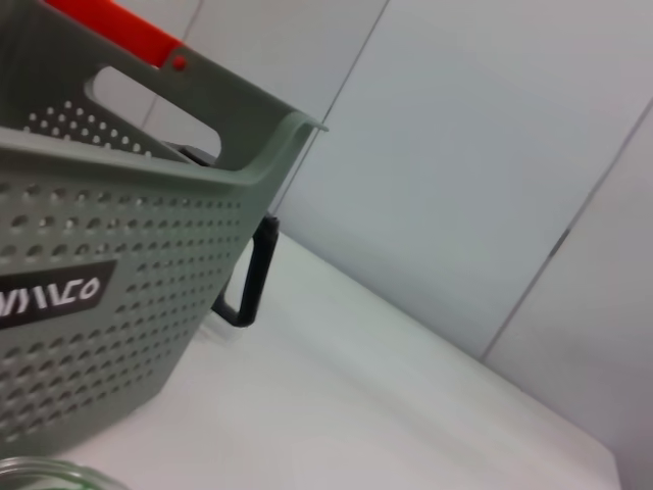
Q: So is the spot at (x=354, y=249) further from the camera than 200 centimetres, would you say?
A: No
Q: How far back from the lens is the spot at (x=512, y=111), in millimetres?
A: 845 millimetres
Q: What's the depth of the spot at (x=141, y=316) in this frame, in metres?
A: 0.280 metres
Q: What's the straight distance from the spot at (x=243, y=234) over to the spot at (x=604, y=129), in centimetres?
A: 63.6 centimetres
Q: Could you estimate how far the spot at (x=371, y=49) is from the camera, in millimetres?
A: 917 millimetres
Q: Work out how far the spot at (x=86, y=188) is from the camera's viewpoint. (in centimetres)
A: 20.0 centimetres
